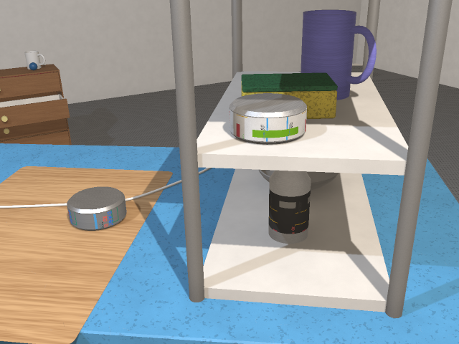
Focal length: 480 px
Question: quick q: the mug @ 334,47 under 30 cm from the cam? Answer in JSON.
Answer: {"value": false}

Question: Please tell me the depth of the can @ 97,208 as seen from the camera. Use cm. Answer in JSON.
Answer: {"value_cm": 68.9}

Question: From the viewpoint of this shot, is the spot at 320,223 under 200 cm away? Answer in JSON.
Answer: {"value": true}

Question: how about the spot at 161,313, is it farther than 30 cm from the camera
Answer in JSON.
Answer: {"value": true}

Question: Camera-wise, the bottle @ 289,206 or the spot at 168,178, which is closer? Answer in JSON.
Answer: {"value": "bottle @ 289,206"}

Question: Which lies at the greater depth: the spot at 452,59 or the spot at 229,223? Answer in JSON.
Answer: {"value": "spot at 452,59"}

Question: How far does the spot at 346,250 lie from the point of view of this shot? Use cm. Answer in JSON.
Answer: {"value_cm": 61.5}

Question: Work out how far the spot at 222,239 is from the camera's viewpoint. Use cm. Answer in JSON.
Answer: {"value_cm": 64.4}

